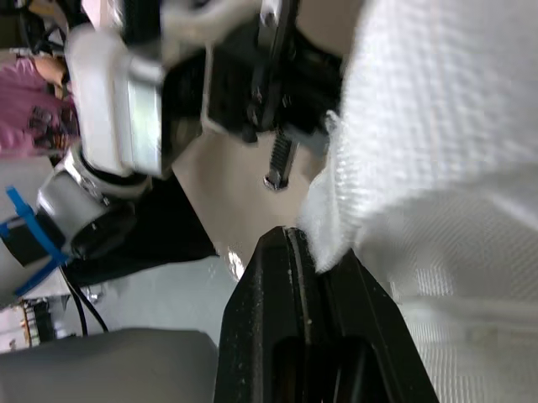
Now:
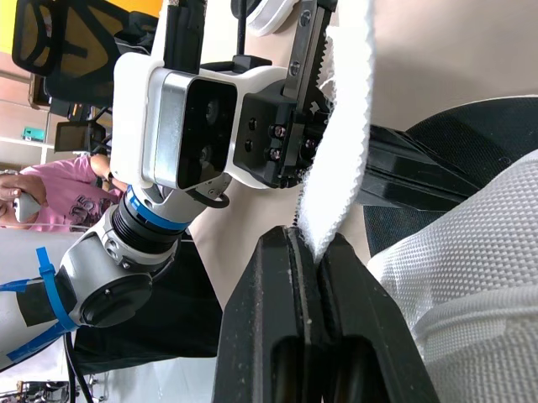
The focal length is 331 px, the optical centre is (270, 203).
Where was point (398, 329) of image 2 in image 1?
on the gripper
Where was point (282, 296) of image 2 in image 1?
on the gripper
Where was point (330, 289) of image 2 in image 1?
on the gripper
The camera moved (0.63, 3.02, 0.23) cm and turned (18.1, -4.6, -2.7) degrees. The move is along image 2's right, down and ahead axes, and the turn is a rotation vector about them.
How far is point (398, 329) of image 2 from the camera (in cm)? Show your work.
In image 1: it moves with the camera, so can't triangulate
Depth by eye: about 6.0 cm
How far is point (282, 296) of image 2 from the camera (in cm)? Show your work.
In image 1: it moves with the camera, so can't triangulate
Depth by eye: about 6.1 cm
